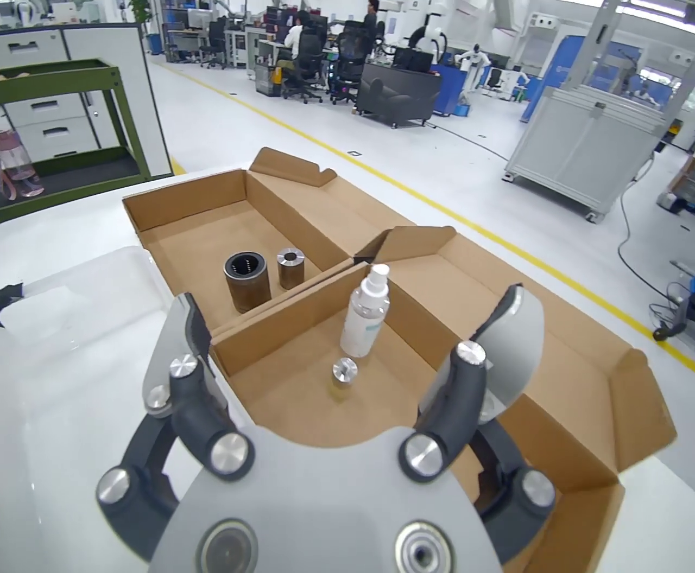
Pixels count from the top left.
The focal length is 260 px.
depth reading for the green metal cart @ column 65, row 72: 0.60m
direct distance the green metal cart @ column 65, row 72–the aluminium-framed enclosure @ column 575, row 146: 3.26m
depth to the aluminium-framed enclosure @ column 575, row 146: 2.10m
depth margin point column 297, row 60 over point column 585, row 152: 1.60m
